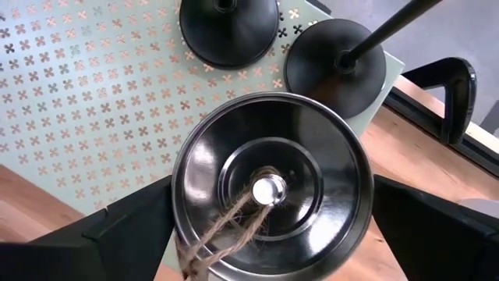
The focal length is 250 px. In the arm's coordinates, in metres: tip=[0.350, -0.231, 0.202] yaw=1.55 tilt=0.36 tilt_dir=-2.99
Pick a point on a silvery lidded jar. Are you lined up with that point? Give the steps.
Silvery lidded jar: pixel (269, 191)
Going straight down, the gripper lands at: (278, 183)
Offset right in the image ≈ -0.004 m
Offset up in the image ≈ 0.001 m
Image right, in the arm's axes = (cos(yaw), sin(yaw)) = (cos(1.55), sin(1.55)) = (0.021, 1.000)
Image up, in the arm's axes = (-sin(yaw), cos(yaw)) = (-1.000, 0.021)
Move = offset right · image right + offset up · image up = -0.004 · (0.021, 1.000) + 0.001 · (-1.000, 0.021) = (-0.001, -0.004) m
Target = tip + move = (0.350, -0.231) + (-0.001, -0.004) = (0.349, -0.235) m
Distance to move = √((-0.001)² + (-0.004)²) = 0.004 m
Lined up (within 0.02 m)? 0.004 < 0.02, so yes
